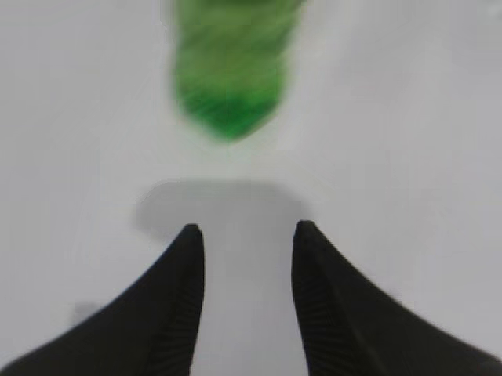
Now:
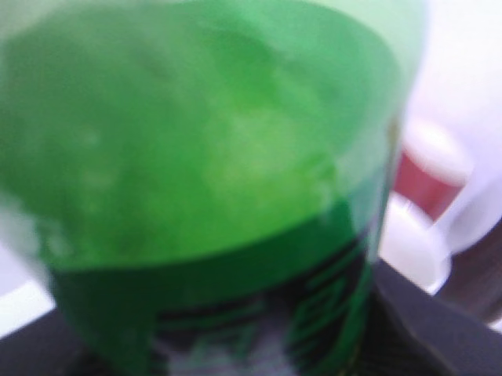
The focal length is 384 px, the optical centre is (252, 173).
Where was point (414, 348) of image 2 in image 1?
on the gripper
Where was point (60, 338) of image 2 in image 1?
on the gripper
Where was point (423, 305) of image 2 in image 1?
on the gripper
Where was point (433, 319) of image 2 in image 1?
on the gripper
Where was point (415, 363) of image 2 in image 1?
on the gripper
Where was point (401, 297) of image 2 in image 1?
on the gripper
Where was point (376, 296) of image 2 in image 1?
on the gripper
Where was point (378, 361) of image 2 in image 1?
on the gripper
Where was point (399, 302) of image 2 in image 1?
on the gripper
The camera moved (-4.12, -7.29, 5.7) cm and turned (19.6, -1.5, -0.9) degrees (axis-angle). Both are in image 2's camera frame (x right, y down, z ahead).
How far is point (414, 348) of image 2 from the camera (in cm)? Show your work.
Same point in image 1: it moves with the camera, so can't triangulate
Estimated depth ≈ 6.1 cm
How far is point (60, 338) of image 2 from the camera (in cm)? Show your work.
Same point in image 1: it moves with the camera, so can't triangulate
Estimated depth ≈ 6.5 cm
